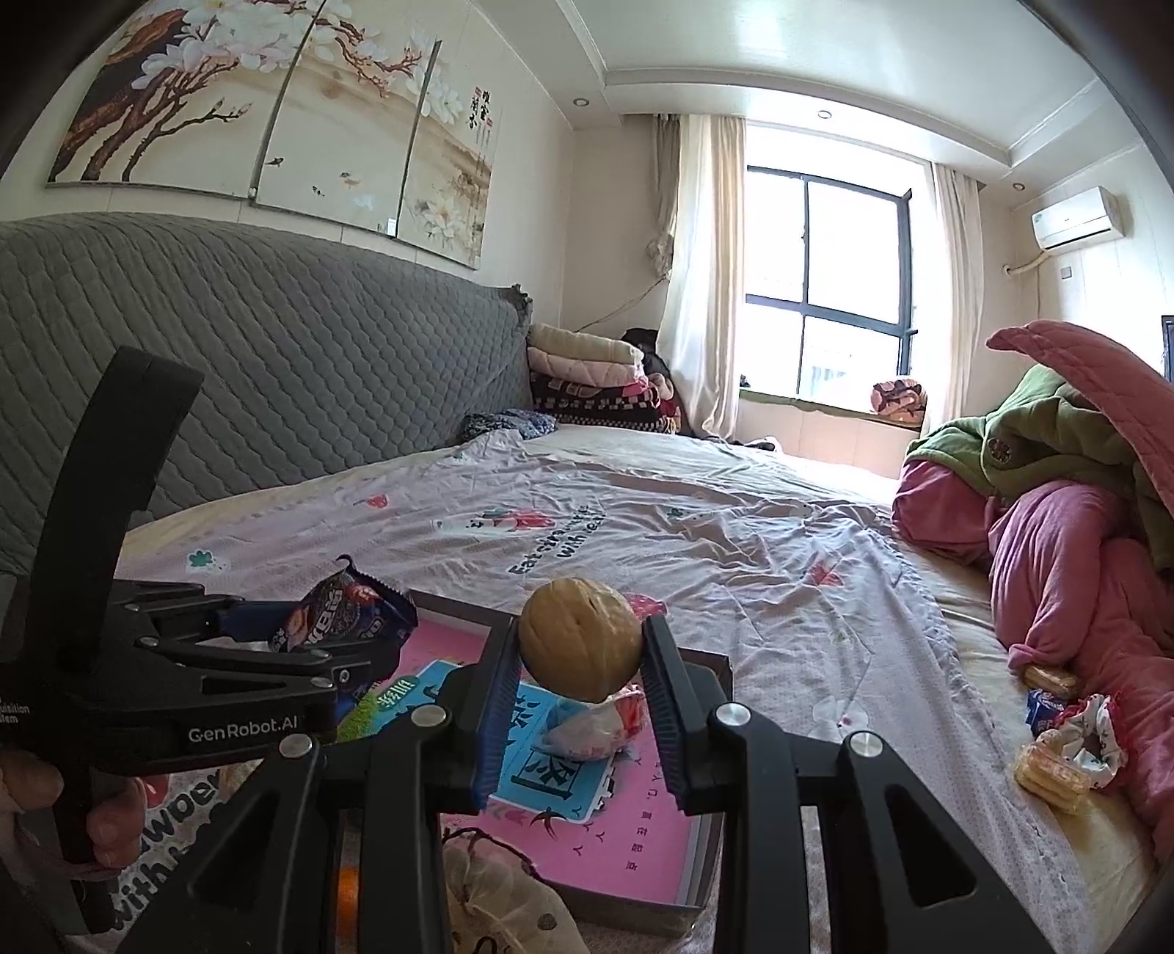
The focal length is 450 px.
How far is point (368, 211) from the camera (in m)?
1.087
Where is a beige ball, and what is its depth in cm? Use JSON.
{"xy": [580, 637], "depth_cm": 10.3}
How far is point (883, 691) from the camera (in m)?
0.319
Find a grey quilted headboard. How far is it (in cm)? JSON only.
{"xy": [336, 356], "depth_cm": 90.0}
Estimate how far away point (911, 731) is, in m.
0.263
